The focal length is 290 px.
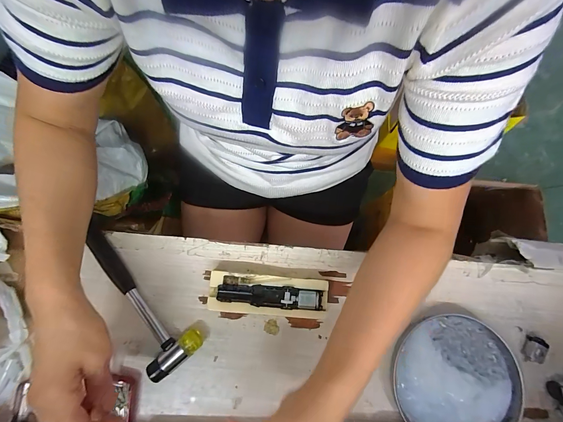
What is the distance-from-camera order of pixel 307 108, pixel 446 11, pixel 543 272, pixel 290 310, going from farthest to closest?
pixel 543 272, pixel 290 310, pixel 307 108, pixel 446 11

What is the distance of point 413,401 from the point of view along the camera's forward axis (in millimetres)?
313

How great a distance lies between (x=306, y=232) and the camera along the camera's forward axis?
54.5 centimetres

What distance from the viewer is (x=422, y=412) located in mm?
311

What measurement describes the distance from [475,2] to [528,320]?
38.2cm

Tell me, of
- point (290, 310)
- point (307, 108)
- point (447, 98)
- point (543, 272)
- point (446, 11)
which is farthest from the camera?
point (543, 272)

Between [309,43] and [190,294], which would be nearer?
[309,43]

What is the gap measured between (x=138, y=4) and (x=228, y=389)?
375mm

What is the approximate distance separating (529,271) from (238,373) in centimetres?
38.7

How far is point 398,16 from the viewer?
176mm

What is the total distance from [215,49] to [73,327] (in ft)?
0.825

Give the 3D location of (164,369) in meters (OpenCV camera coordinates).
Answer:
(-0.127, 0.173, 0.311)

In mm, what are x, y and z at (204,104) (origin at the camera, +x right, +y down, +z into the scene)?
(-75, -103, 276)

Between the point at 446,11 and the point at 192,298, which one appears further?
the point at 192,298

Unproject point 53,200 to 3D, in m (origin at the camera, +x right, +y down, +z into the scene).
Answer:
(-0.219, -0.010, 0.274)

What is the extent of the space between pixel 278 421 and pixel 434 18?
0.893 feet

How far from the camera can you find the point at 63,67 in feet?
0.803

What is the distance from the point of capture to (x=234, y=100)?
10.59 inches

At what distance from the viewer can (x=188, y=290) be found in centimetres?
35.0

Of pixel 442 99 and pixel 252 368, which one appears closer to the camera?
pixel 442 99

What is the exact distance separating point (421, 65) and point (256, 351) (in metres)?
0.335

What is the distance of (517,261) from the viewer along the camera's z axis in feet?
1.225

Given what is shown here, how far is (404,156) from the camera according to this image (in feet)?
0.824
